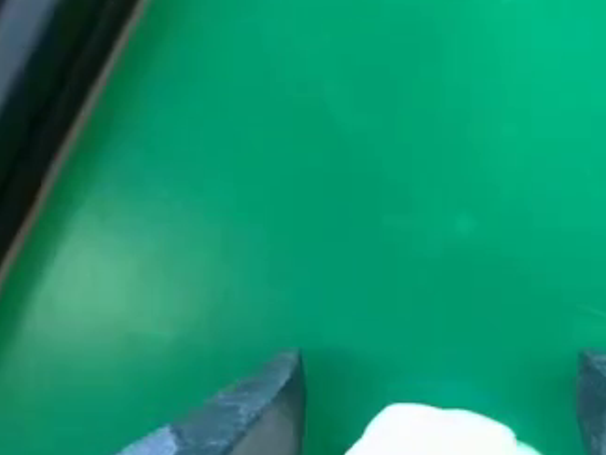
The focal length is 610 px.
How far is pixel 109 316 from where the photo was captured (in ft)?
0.416

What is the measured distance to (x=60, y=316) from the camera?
0.420ft

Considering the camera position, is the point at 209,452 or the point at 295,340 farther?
the point at 295,340

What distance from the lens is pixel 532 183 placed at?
0.373 feet

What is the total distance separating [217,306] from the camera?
12.3cm

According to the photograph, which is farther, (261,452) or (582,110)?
(582,110)

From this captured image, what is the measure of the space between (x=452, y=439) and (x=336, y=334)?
30 millimetres

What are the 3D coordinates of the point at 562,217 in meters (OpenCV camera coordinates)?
(0.051, -0.002, 0.112)

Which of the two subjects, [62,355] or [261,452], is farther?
[62,355]

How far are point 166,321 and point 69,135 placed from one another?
42mm

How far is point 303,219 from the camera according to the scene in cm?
12.1

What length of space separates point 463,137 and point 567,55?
0.026m

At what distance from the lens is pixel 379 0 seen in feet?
0.399

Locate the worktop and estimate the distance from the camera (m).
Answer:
(439, 174), 0.117 m

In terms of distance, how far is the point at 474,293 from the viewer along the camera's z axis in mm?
114

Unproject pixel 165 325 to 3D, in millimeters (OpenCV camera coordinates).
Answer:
(-27, 20, 125)

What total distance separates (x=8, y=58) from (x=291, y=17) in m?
0.051

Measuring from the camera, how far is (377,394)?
4.57 inches
